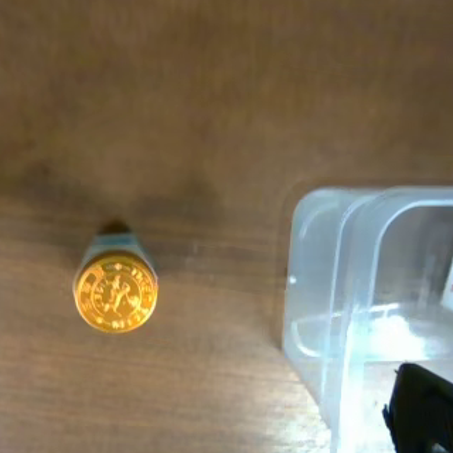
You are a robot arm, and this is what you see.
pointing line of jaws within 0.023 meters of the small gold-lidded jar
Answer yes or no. No.
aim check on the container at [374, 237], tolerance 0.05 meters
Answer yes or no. No.
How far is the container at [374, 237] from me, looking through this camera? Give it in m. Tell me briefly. 0.172 meters from the camera.
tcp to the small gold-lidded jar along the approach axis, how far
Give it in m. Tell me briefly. Approx. 0.114 meters.
